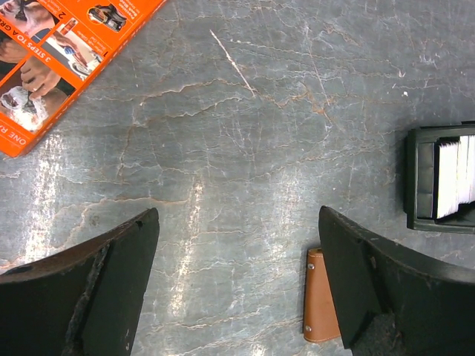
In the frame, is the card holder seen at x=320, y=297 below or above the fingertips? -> In the frame, the card holder seen at x=320, y=297 is below the fingertips.
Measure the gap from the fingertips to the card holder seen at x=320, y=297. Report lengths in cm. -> The gap is 22.2 cm.
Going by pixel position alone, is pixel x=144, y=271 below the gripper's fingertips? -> Yes.
